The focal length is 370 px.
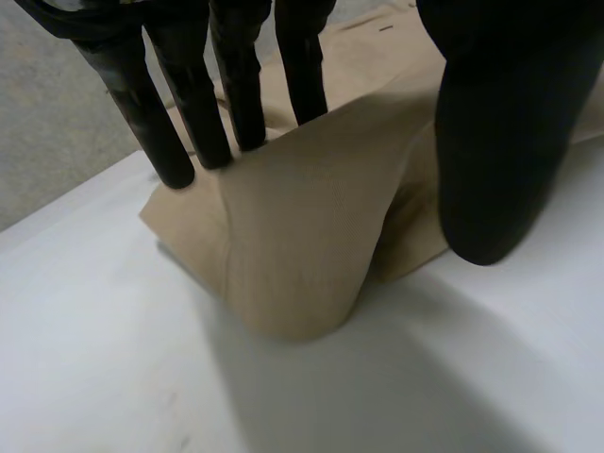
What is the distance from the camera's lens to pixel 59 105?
0.573 metres

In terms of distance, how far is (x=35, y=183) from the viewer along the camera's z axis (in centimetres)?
59.5

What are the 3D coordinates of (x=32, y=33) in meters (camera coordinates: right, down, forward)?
(-0.390, -0.284, 0.531)

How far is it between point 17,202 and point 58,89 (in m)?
0.194

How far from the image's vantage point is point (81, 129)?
23.51 inches

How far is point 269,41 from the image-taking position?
674 mm

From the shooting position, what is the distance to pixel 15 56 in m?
0.531

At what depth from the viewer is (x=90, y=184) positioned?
22.67 inches

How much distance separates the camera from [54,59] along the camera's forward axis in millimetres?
551

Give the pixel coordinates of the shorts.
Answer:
(302, 235)

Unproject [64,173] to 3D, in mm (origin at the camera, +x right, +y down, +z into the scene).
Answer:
(-394, -93, 607)

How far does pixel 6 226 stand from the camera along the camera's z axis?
59.7 cm
